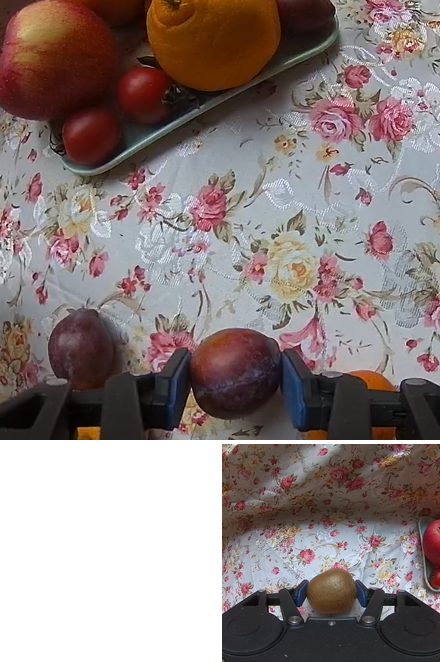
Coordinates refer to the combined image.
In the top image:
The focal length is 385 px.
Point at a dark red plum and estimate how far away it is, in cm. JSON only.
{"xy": [235, 372], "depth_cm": 12.0}
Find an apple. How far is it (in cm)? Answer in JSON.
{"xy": [53, 58], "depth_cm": 15.4}
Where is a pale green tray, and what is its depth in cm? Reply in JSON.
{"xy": [177, 118], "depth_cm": 19.9}
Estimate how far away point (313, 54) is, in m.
0.188
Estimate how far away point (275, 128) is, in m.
0.195
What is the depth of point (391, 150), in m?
0.182
